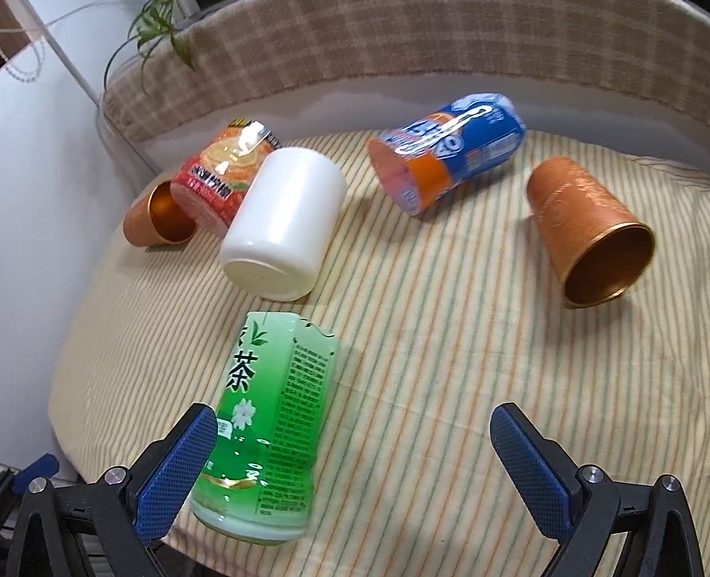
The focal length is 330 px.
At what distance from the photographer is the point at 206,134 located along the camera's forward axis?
0.408 meters

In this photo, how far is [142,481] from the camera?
5.8 cm

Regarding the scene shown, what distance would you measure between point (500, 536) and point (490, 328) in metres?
0.122

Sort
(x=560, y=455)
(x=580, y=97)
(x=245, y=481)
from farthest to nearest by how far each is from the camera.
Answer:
(x=580, y=97) > (x=245, y=481) > (x=560, y=455)

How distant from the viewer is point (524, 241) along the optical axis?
0.675 feet

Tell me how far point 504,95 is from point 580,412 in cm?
28.2

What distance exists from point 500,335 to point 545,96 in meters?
0.243

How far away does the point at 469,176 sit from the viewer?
22.4cm

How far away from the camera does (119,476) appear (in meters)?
0.057

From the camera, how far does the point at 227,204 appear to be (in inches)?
9.98

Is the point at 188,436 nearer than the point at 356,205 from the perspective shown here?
Yes

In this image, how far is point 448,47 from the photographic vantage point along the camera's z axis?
229 mm

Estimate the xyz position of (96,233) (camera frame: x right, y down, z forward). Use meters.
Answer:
(-0.436, -0.102, 0.416)

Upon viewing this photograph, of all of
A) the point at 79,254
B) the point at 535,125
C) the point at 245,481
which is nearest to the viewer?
the point at 245,481

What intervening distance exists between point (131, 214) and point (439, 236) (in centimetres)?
32.0

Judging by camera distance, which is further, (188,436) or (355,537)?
(355,537)

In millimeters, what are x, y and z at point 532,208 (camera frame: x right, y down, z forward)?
(120, -56, 193)

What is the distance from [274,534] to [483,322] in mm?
163

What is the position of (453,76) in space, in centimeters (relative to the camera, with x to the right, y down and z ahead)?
(9.3, -20.6, 25.5)

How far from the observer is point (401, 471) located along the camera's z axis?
15.5cm

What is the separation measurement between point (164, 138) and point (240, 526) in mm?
540

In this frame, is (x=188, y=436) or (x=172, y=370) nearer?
(x=188, y=436)

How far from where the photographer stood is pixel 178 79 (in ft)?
1.032
